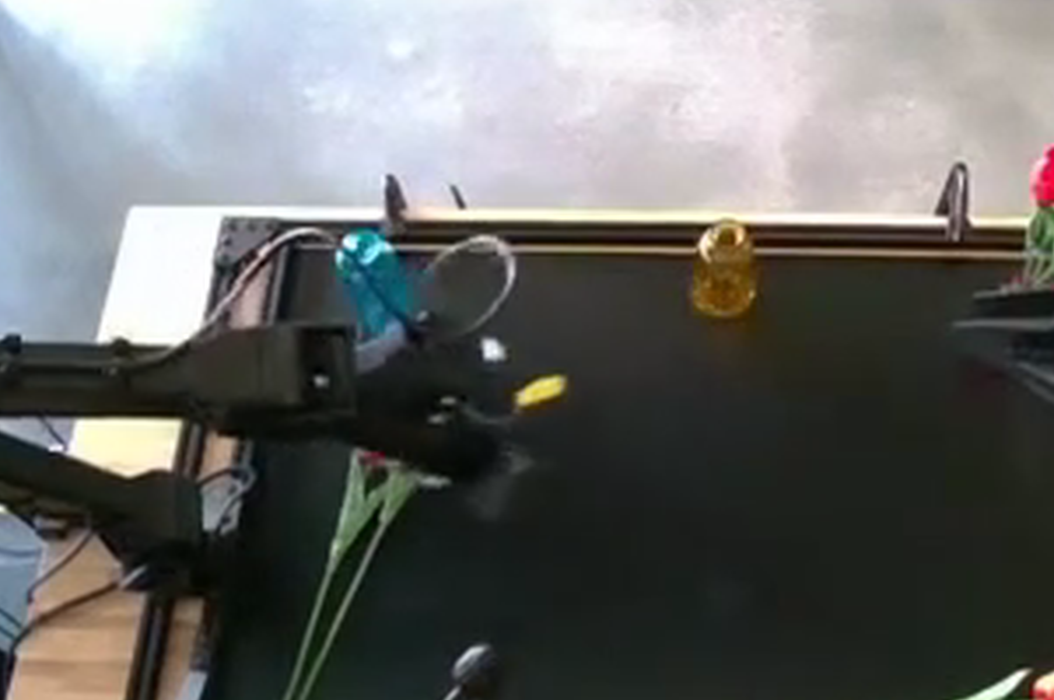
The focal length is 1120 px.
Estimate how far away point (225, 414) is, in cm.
72.9
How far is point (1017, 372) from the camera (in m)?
0.63
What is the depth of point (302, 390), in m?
0.74
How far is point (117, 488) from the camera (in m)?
0.88
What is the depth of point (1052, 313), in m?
0.68
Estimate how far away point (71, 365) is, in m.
0.70
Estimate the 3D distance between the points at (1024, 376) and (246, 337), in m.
0.50
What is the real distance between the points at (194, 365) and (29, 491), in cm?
18.5
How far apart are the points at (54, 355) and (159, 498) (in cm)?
22.9
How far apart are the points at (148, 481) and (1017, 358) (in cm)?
68.6
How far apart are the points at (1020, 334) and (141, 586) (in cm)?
74.6
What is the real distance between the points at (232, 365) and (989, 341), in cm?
47.9
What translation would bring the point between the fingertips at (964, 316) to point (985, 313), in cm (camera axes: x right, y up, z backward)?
1.8, 0.4, -1.9
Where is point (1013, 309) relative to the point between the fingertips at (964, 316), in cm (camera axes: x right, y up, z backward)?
3.3, 0.5, -1.3
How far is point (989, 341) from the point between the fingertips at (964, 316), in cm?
4.0
